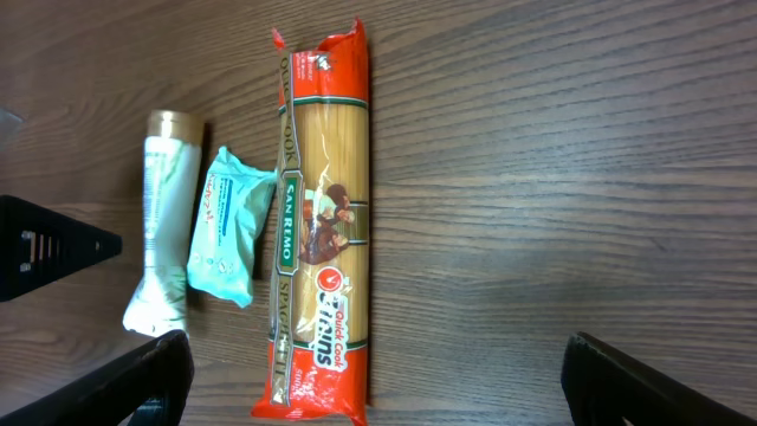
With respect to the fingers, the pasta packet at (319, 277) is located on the left.
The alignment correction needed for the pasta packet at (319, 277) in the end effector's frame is 1.6 in left and 3.6 in down.
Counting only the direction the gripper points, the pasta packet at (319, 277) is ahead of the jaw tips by 6.5 in.
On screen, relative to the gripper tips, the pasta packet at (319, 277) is higher.
